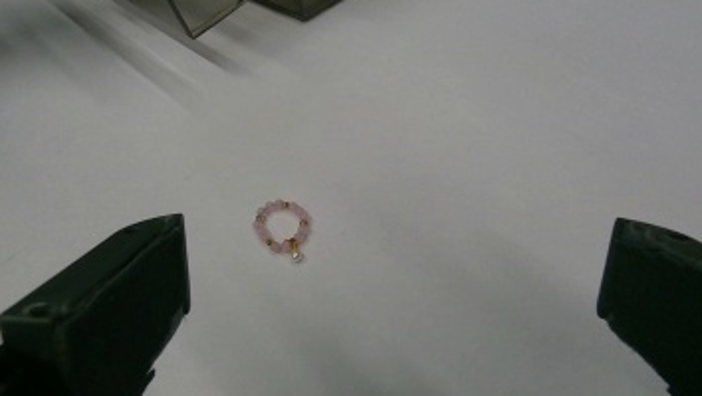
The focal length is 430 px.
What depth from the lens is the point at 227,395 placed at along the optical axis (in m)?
0.153

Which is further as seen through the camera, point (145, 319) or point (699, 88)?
point (699, 88)

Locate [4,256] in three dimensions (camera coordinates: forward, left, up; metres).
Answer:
(0.207, 0.168, -0.028)

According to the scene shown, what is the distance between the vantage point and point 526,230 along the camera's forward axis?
179 mm

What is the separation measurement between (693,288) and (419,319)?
0.101 metres

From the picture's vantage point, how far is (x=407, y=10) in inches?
11.92

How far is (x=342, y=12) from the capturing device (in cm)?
31.2

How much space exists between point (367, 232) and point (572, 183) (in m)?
0.093

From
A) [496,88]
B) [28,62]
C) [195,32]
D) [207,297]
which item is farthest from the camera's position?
[28,62]

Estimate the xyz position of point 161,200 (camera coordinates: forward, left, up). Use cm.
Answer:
(21.7, 9.6, -0.1)

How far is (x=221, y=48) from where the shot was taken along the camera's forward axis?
303 mm

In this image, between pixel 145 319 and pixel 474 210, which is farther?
pixel 474 210

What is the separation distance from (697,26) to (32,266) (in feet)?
1.240

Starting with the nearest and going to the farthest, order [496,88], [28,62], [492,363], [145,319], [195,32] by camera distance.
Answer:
[145,319]
[492,363]
[496,88]
[195,32]
[28,62]

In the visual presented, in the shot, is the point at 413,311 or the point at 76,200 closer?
the point at 413,311

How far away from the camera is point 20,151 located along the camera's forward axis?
25.8cm

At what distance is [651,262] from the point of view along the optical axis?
0.252ft

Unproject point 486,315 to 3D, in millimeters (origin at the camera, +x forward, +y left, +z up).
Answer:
(159, -50, -44)

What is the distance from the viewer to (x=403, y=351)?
6.11 inches

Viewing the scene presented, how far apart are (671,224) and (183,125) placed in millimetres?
247

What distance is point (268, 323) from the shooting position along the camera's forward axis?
16.8cm

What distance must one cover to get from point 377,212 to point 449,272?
42mm

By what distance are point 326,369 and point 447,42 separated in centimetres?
21.0
